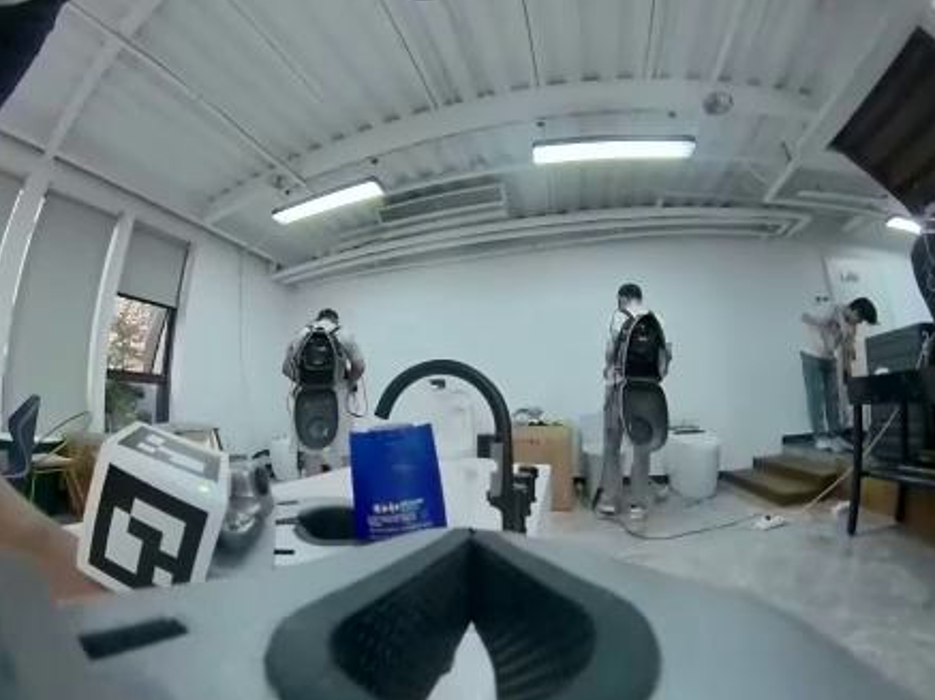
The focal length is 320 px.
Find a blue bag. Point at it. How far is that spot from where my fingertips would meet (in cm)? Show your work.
Where the fingertips would meet: at (456, 530), depth: about 10.7 cm
Blue bag: at (396, 478), depth: about 17.3 cm
Ahead = object depth - fingertip depth = 17.3 - 10.7 = 6.6 cm
Right of the fingertips: about -3.7 cm
Down from the fingertips: about 0.3 cm
Straight-line distance = sqrt(ahead^2 + right^2 + down^2) = sqrt(6.6^2 + (-3.7)^2 + 0.3^2) = 7.6 cm
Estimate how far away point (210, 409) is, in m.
2.88
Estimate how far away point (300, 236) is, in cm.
338.7
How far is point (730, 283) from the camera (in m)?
2.73
